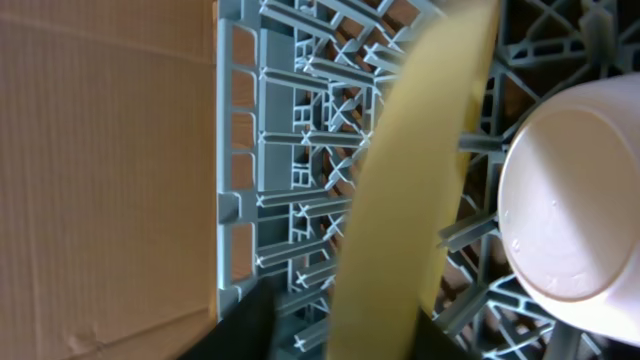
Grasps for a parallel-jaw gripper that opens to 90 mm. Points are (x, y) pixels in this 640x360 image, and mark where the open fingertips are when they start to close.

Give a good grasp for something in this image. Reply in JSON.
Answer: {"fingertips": [[325, 92], [338, 48]]}

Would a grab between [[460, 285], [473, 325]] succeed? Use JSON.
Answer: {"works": true}

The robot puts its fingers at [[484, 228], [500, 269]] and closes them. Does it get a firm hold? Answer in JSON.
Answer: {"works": false, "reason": "misses"}

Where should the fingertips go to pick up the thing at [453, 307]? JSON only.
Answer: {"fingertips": [[449, 280], [495, 323]]}

